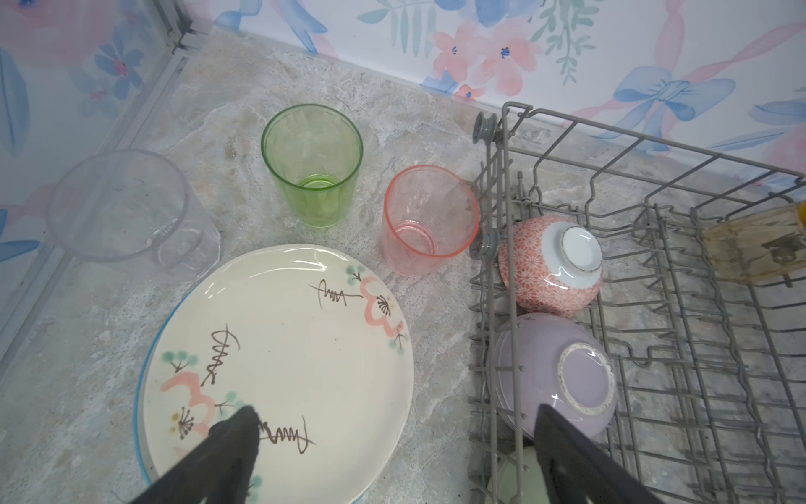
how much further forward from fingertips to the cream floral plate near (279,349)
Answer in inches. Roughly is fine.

5

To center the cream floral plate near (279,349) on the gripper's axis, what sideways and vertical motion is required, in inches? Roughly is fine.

4 to the left, then 3 down

